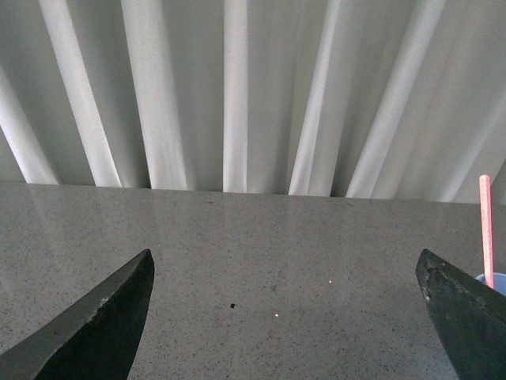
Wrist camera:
Input: move needed by the fingertips to reach the blue cup, gripper frame
Use cm.
Output: Right by 25.9 cm, down by 18.1 cm, forward by 16.6 cm
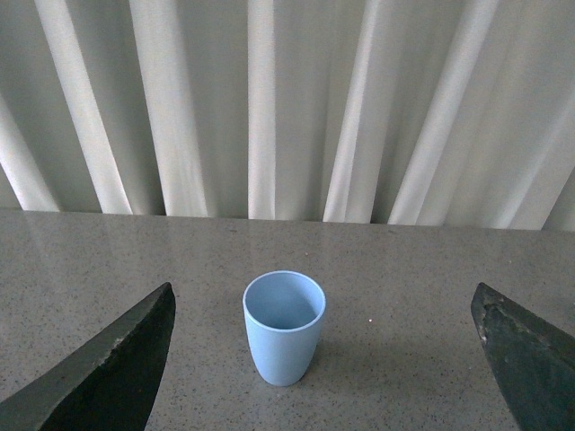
Input: move needed by the fingertips to reach the blue cup, gripper frame
Use cm.
Output: Left by 1.1 cm, down by 20.3 cm, forward by 21.8 cm
